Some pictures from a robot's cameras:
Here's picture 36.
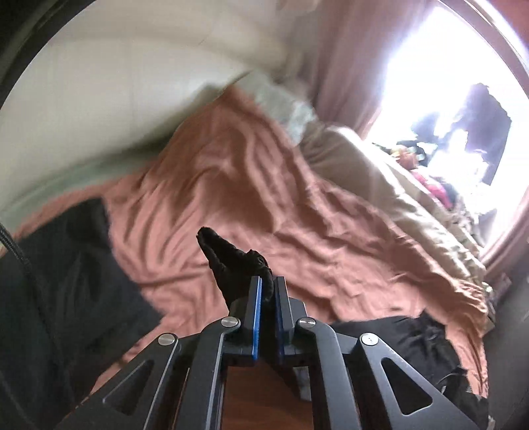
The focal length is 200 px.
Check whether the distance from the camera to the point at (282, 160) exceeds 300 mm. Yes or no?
Yes
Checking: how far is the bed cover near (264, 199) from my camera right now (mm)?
516 mm
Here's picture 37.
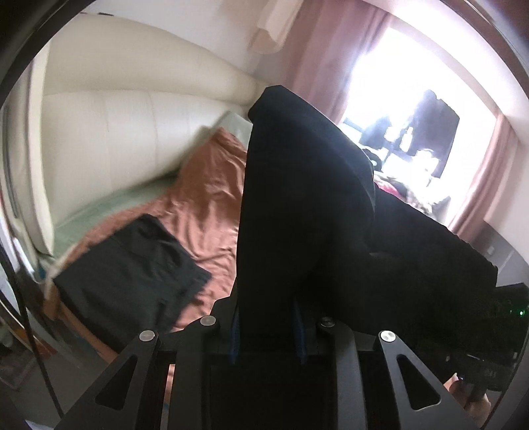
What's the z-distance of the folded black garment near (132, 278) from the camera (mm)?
362 mm
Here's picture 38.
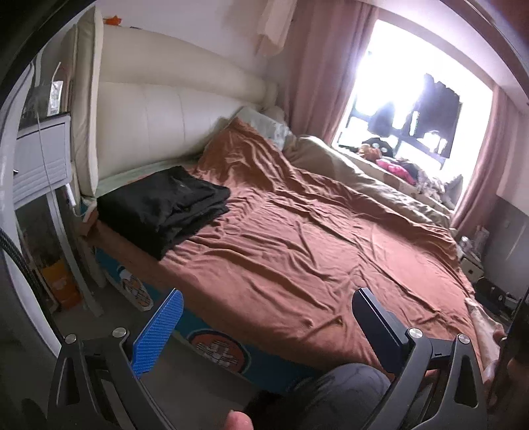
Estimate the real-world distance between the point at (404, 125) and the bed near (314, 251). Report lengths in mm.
2203 mm
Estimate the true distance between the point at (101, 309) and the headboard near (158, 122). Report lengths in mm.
822 mm
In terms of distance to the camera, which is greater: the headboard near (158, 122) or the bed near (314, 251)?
The headboard
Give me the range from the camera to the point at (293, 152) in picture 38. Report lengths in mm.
1283 mm
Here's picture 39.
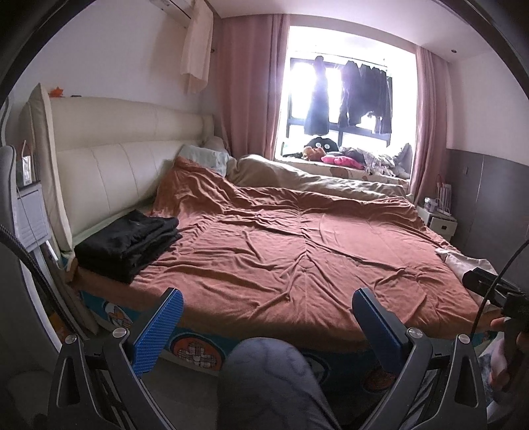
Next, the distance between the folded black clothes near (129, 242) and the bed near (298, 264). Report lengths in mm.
487 mm
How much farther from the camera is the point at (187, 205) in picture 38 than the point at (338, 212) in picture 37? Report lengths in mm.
369 mm
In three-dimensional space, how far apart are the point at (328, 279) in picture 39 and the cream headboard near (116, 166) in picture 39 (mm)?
1060 mm
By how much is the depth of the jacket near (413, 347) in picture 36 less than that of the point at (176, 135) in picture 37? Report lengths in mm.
390 mm
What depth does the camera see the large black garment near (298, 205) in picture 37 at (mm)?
82 mm
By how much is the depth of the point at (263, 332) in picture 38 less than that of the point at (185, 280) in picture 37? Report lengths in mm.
99 mm
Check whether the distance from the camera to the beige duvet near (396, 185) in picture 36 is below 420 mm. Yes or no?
No
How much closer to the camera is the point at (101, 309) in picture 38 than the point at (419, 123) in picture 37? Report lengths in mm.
801 mm
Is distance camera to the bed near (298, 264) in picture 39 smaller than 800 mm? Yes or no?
Yes
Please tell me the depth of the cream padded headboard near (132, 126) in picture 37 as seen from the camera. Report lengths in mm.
494 mm
